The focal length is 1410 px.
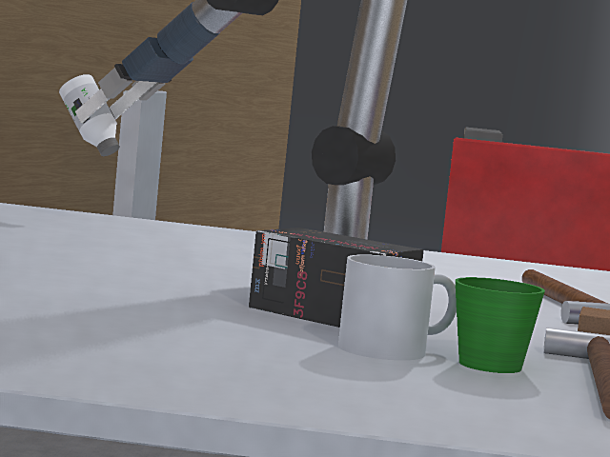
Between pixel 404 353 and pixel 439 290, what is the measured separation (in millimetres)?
477

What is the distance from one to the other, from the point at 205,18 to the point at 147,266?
1.170 feet

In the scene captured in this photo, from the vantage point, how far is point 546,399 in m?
1.249

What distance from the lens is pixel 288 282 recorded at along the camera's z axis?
1527 millimetres

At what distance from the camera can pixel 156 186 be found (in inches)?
196.26

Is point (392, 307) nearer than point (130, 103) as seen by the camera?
Yes

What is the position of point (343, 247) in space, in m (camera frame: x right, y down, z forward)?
(0.041, 0.020, 1.486)

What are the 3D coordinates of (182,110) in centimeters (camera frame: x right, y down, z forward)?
(-53.6, -51.5, 615.3)

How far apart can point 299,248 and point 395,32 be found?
33.9 cm

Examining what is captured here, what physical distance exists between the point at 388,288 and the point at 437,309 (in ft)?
1.116

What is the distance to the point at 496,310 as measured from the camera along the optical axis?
1325 mm

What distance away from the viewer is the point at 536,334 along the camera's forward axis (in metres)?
1.571

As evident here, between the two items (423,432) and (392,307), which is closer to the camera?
(423,432)

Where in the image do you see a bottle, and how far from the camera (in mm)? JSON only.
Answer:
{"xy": [97, 122], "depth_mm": 2009}

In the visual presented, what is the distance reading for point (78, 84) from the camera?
2025mm

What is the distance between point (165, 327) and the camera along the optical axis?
1.401 m

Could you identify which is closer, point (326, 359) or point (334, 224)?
point (326, 359)

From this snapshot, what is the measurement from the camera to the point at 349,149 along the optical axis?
1704 mm
